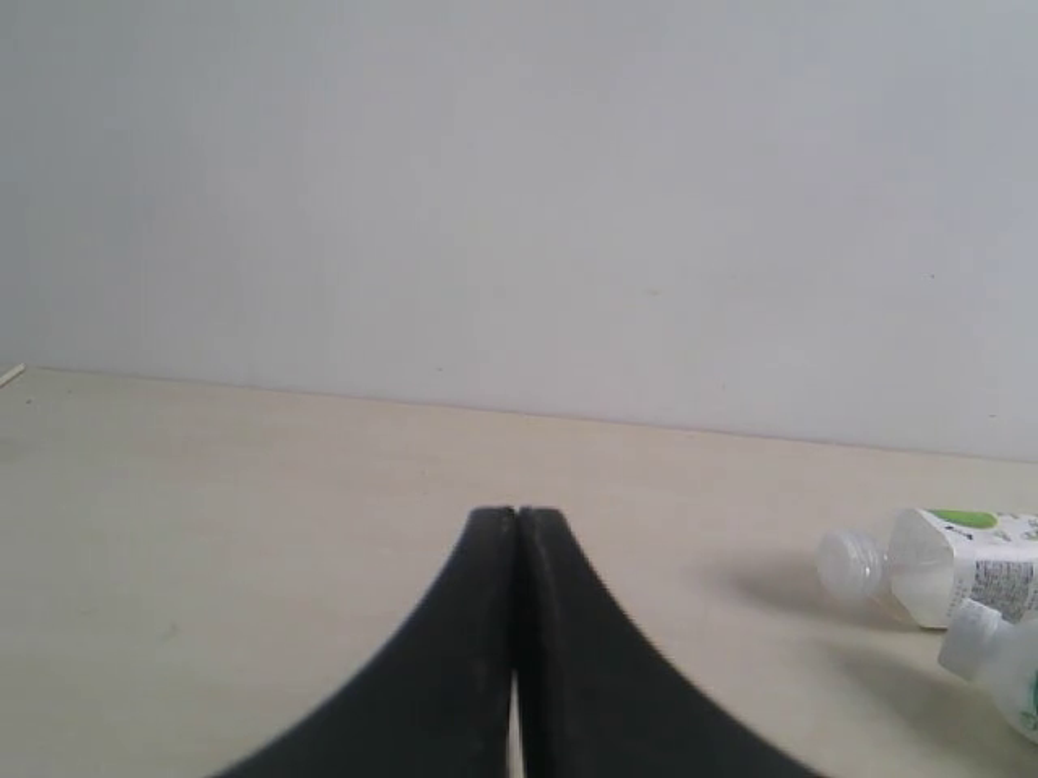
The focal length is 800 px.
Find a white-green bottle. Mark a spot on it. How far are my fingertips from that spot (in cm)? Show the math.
Where the fingertips would meet: at (527, 565), depth ≈ 12.0 cm
White-green bottle: at (943, 558), depth ≈ 47.6 cm
Forward = object depth − fingertip depth = 47.6 − 12.0 = 35.6 cm
Right of the fingertips ≈ 25.0 cm
Down from the fingertips ≈ 8.9 cm
Total distance = √(forward² + right² + down²) = √(35.6² + 25.0² + 8.9²) = 44.4 cm
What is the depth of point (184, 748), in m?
0.356
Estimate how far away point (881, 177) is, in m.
0.648
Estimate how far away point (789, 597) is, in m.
0.511
